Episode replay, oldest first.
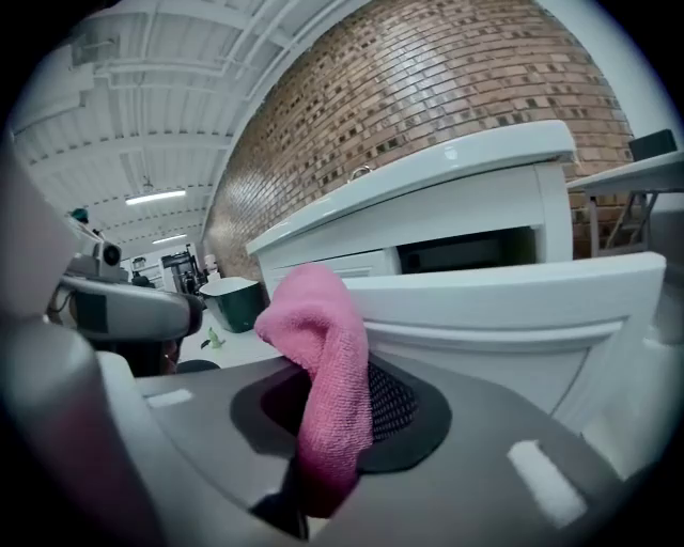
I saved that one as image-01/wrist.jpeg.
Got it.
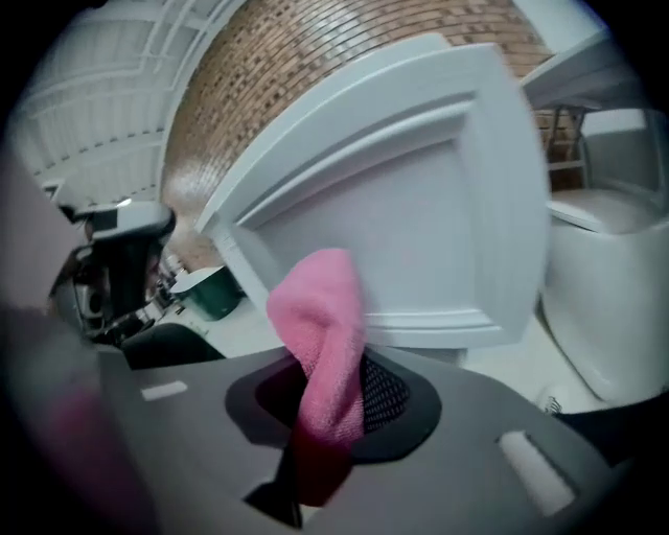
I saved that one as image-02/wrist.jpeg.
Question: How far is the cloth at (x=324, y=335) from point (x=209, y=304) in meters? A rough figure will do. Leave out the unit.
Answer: 2.0

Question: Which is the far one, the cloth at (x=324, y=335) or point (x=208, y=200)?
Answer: point (x=208, y=200)

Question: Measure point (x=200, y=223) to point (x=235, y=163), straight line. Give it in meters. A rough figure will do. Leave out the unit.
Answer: 0.4

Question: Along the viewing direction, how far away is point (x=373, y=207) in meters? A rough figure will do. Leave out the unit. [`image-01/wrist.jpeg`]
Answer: 0.3

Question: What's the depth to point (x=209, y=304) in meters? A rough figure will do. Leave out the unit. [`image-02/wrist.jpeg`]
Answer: 1.5

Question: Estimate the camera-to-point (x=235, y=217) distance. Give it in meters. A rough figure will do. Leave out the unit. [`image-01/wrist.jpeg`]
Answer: 2.1

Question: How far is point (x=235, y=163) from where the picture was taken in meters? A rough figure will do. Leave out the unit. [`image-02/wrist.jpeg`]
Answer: 0.3

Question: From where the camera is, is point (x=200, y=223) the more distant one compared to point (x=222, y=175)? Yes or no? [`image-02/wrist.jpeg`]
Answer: No.

